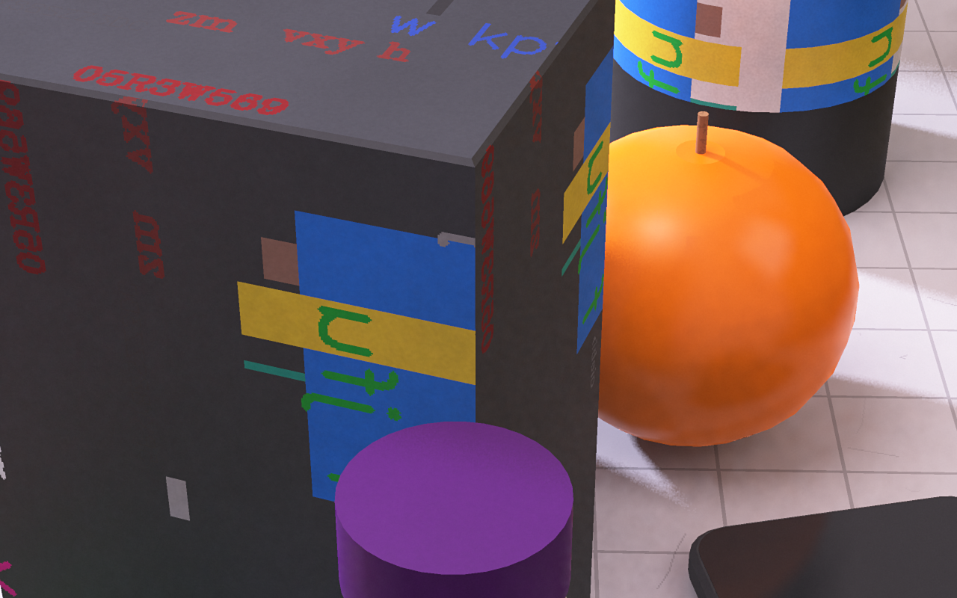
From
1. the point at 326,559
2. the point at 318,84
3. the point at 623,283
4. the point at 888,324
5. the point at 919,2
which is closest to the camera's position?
the point at 318,84

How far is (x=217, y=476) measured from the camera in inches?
12.14

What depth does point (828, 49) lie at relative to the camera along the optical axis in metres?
0.54

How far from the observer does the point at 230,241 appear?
0.28 metres

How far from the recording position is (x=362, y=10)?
298mm

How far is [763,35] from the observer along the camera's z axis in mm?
530

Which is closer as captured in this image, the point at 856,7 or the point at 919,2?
the point at 856,7

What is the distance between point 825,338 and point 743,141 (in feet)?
0.17

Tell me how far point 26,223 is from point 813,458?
0.24m

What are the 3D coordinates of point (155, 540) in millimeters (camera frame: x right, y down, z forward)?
(-54, 41, 322)

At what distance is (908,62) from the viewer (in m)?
0.66

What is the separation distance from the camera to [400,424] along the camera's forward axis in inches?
11.36

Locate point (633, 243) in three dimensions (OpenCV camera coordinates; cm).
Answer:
(3.6, -1.3, 43.9)

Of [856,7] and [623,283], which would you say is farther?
[856,7]

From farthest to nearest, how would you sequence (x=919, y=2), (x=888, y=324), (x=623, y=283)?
(x=919, y=2) > (x=888, y=324) > (x=623, y=283)

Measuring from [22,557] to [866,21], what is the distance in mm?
302

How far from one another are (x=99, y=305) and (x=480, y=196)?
7.0cm

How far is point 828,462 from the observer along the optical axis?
18.72 inches

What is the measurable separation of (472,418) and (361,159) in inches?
1.74

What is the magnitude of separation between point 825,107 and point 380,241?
0.30 metres

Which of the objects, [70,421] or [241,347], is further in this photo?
[70,421]

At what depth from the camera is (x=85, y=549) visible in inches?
12.98

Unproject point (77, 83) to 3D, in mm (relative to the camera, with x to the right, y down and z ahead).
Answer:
(-58, -31, 278)
